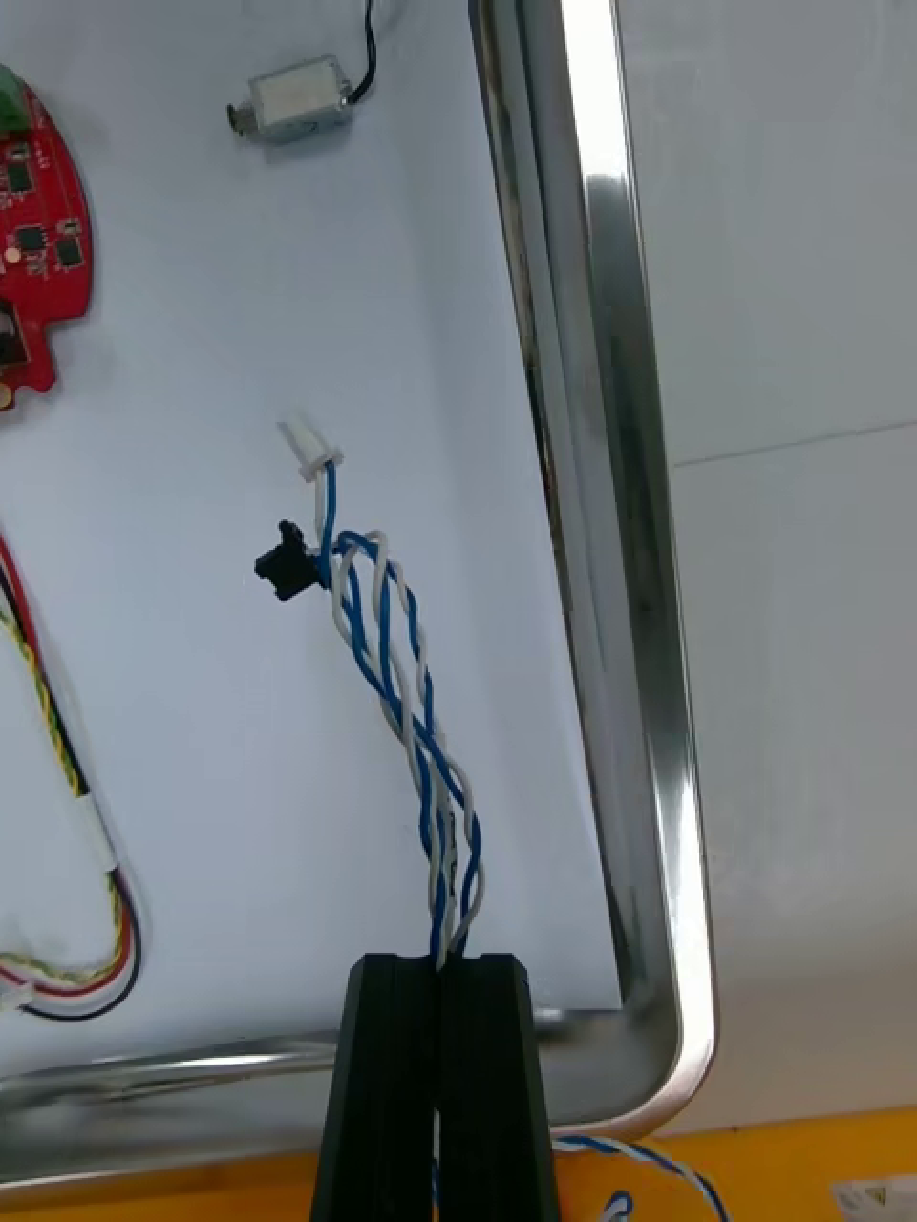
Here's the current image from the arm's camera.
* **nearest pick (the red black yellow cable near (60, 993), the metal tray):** The metal tray
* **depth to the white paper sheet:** 216mm
